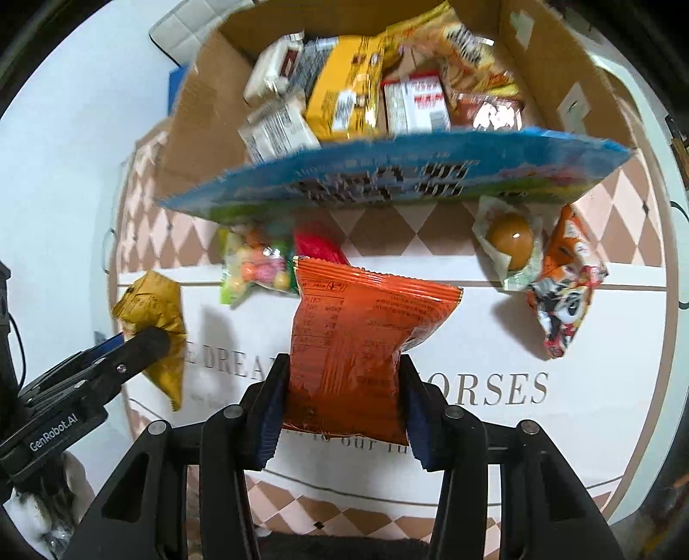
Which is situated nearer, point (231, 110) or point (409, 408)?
point (409, 408)

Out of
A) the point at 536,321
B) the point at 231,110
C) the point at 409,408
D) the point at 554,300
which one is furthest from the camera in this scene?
the point at 231,110

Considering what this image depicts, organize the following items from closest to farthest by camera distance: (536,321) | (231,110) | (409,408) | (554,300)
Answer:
(409,408) < (554,300) < (536,321) < (231,110)

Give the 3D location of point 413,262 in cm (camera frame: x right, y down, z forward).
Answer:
(5.7, -2.4, 21.3)

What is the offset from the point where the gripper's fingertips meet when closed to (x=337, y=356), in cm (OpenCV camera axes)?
(-0.3, -1.4, -3.7)

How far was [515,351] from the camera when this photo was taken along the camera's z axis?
0.602ft

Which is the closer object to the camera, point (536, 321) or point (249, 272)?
point (536, 321)

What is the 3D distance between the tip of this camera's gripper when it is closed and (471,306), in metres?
0.12

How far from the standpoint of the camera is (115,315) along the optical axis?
9.5cm

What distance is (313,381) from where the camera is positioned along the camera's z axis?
0.09 m

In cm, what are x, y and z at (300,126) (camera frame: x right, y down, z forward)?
(-3.6, -14.0, 19.2)

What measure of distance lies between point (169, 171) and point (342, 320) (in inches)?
7.76

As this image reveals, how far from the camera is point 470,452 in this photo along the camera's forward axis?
0.176 ft

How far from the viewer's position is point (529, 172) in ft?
0.42

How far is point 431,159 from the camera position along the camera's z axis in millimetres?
130

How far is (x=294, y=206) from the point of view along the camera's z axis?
22.6 cm

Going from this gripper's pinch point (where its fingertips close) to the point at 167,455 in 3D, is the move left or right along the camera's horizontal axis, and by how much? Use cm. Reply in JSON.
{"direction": "left", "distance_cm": 5.1}

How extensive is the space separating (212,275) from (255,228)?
0.302ft

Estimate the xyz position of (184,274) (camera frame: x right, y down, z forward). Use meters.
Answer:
(-0.205, -0.024, 0.301)

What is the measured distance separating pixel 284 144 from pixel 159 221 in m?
0.27

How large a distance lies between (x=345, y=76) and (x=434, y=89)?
0.09 m

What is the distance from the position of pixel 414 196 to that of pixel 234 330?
0.733ft

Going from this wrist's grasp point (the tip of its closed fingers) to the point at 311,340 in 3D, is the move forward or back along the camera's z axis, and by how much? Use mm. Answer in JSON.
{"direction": "back", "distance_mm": 34}

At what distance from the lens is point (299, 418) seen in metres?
0.10

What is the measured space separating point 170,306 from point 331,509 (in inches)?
11.05

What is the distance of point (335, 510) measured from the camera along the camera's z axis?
23.4cm

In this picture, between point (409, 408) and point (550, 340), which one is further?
point (550, 340)
